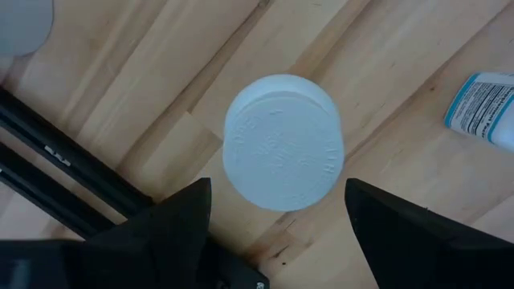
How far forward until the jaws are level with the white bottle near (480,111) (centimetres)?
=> 8.7 centimetres along the approach axis.
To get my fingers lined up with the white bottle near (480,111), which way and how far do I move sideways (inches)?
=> Approximately 5.9 inches to the right.
